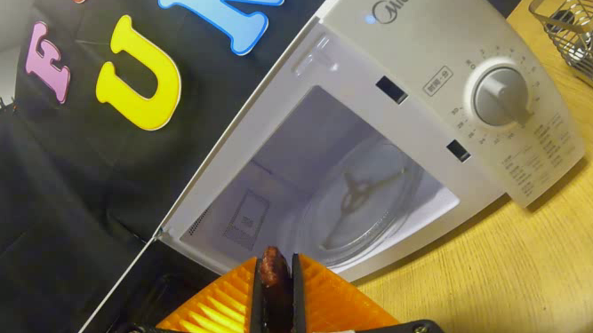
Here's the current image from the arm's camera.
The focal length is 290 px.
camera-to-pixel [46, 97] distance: 79.3 cm
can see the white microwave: True
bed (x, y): Can't see any bed
